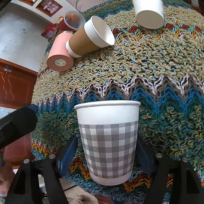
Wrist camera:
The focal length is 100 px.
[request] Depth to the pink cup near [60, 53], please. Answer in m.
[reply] 0.168 m.
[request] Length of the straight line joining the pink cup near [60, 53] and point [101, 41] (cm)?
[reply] 8.8 cm.
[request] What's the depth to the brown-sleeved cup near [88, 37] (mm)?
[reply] 135 mm.
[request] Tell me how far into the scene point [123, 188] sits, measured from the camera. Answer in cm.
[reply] 10.4 cm.
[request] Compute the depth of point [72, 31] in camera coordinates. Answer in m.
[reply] 0.253 m.
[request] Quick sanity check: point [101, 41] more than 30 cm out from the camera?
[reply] No.
